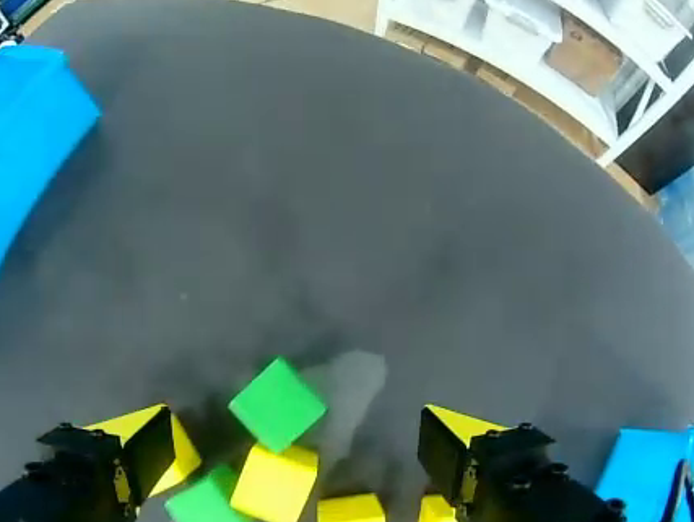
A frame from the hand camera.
From where the picture was taken, the table located at <296, 158> is about 0.192 m away.
From the lens, the spot at <164, 139> is about 0.193 m away.
Depth comparison of the spot at <197, 25> and the spot at <509, 34>: the farther is the spot at <509, 34>.
The photo places the spot at <99, 52> at a depth of 0.224 m.
The camera sees the spot at <73, 353> at a depth of 0.150 m.
Along the camera's viewing axis, the spot at <486, 207> is 0.190 m out.
The distance of the spot at <486, 207> from the table located at <296, 158> is about 0.114 m.
The camera's distance to the spot at <64, 75> comes out to 0.147 m.
